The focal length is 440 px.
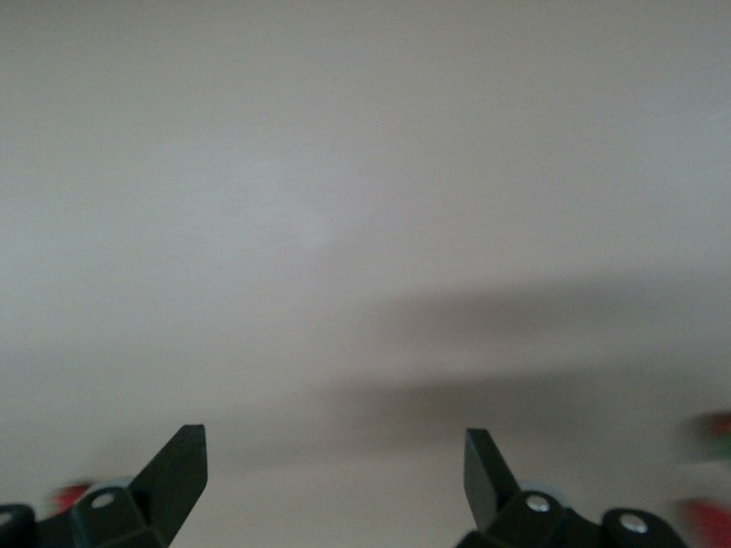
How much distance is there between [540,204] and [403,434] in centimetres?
17.4

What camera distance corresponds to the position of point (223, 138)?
296 mm

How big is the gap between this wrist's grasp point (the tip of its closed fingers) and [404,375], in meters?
0.133

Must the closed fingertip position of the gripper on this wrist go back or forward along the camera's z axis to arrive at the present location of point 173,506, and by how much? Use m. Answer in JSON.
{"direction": "back", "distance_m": 0.040}

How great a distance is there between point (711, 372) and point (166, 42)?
0.413m

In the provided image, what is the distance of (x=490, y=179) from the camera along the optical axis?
0.279 metres

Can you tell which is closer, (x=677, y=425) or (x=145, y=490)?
(x=145, y=490)

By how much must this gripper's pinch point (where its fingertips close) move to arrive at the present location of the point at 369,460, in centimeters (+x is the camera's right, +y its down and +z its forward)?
(1.2, 6.5, 13.4)

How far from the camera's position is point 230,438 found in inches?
12.09

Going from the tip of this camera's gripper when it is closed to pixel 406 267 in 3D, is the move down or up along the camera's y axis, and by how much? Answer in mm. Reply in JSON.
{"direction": "up", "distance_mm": 65}

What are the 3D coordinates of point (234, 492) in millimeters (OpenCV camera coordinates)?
(-94, 153, 309)

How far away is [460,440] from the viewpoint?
0.291 m

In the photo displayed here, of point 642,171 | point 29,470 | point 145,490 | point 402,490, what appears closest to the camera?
point 145,490

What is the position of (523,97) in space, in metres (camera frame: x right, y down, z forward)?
(0.097, -0.111, 0.274)

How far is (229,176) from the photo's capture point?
29.7 cm

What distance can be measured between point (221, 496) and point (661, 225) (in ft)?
1.126

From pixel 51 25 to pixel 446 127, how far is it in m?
0.281

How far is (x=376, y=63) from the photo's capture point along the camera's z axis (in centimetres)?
28.2

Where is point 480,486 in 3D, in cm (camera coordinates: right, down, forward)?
(3.2, 6.1, 12.6)

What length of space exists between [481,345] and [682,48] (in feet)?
0.709

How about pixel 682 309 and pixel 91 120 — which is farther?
pixel 91 120

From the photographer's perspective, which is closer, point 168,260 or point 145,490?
point 145,490

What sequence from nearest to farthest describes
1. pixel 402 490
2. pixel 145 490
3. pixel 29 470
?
pixel 145 490 < pixel 402 490 < pixel 29 470

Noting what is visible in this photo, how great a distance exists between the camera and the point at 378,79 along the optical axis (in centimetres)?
28.3

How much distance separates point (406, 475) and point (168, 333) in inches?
7.48

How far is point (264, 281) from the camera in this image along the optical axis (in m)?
0.298

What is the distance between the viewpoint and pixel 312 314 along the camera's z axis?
11.67 inches
